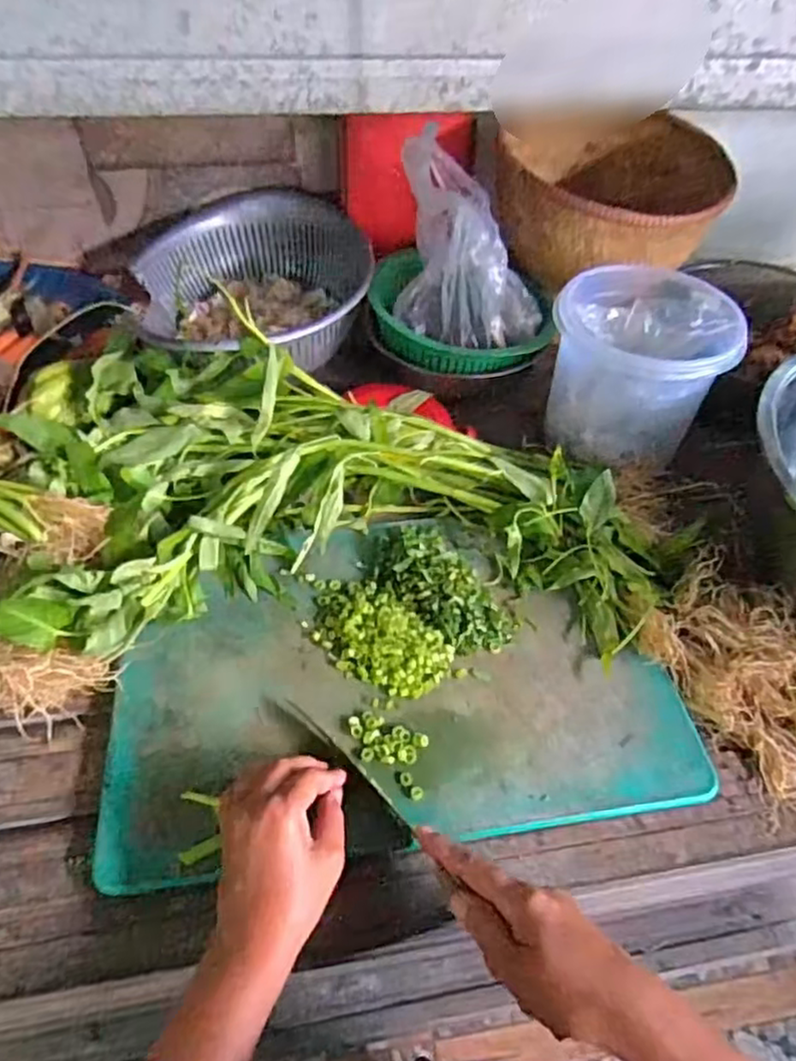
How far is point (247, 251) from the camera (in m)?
0.77
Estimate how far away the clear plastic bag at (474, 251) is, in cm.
71.2
